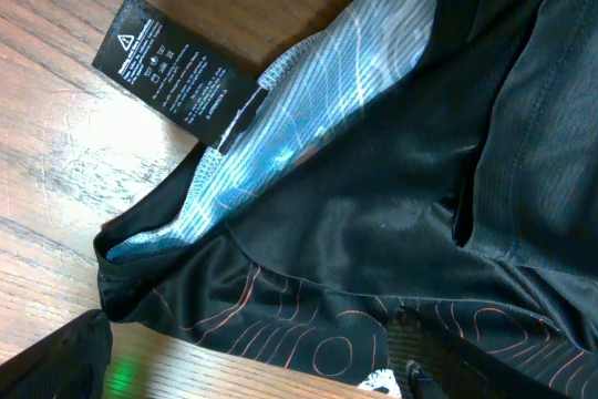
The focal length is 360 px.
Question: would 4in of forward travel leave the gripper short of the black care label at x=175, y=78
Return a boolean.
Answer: false

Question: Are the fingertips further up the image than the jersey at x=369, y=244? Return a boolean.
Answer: false

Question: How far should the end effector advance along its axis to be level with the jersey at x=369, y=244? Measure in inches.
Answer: about 3.0in

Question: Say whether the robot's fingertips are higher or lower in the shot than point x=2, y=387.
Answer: higher

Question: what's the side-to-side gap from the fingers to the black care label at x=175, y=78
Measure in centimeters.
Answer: 2.7cm left

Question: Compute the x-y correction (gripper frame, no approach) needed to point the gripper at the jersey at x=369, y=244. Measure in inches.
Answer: 2.3in right; 0.9in down

